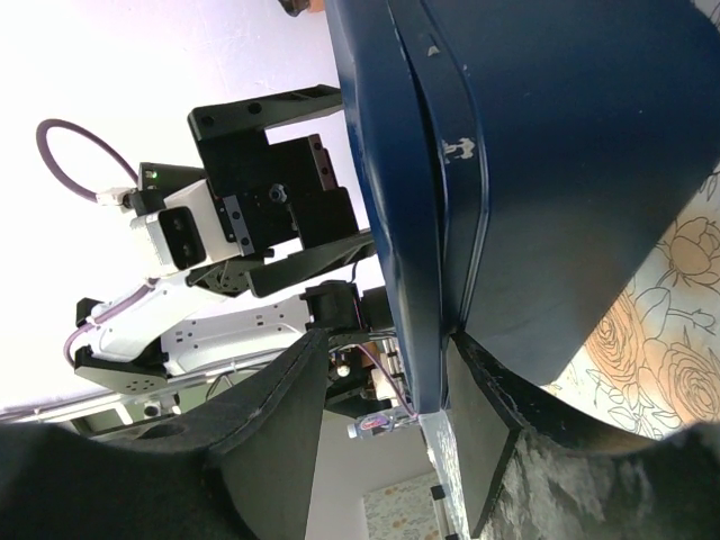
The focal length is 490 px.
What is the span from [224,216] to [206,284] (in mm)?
159

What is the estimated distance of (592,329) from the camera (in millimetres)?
172

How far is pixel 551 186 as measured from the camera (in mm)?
99

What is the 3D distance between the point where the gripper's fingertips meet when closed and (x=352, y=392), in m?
1.654

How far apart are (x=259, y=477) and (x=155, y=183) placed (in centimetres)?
36.4

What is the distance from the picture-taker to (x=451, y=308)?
129 millimetres

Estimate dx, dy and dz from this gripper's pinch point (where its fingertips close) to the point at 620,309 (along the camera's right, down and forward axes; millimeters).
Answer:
(75, -7, 2)

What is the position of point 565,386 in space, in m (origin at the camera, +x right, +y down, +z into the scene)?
(0.092, 0.052, 0.211)

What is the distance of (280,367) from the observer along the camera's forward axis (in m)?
0.108

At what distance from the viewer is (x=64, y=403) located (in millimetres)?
1072

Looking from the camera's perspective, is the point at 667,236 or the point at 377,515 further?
the point at 377,515

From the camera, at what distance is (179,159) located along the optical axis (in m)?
0.876

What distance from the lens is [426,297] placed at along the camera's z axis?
0.122 metres

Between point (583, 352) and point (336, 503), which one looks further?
point (336, 503)

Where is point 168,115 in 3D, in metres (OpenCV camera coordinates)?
(-0.323, -0.262, 0.845)

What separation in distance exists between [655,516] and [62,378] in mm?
1220

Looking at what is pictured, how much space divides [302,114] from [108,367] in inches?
16.21

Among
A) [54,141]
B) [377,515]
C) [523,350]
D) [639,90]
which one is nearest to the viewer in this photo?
[639,90]

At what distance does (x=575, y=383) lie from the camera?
0.199 metres

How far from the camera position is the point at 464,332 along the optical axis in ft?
0.436

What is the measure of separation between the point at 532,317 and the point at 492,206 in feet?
0.199

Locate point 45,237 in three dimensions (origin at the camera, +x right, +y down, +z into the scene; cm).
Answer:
(-56.9, -5.8, 91.4)

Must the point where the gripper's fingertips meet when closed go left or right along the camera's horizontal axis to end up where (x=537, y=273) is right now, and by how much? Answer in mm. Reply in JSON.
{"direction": "right", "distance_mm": 38}

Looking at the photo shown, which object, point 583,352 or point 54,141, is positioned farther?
point 54,141

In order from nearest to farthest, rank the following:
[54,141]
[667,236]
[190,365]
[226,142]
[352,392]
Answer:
[667,236]
[226,142]
[190,365]
[54,141]
[352,392]

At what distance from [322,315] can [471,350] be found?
1.842 feet

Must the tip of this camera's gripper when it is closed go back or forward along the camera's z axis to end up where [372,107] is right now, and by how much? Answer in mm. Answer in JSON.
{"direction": "back", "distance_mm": 53}
